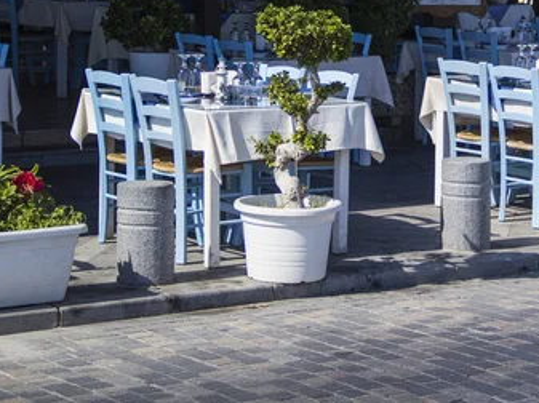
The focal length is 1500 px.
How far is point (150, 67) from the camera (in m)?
13.008
